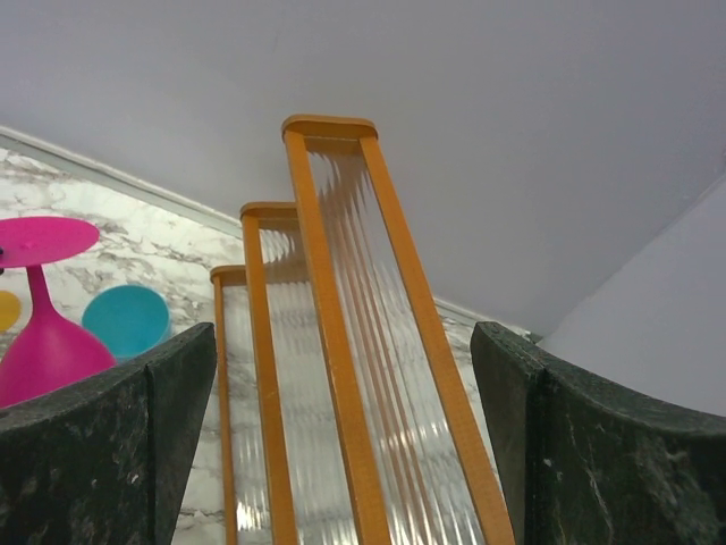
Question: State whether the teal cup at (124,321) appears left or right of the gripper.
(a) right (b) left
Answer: (b)

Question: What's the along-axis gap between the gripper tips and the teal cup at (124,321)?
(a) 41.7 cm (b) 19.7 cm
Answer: (b)

